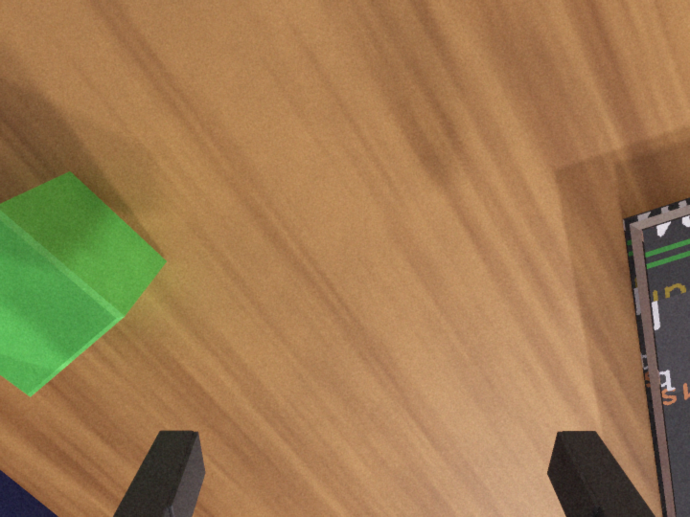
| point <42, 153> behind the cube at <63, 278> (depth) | 0.026 m |
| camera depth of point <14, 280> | 0.122 m |
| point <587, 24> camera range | 0.139 m |
